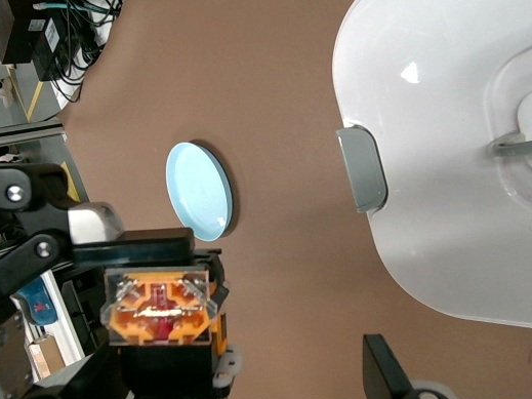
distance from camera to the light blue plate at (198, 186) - 73 cm
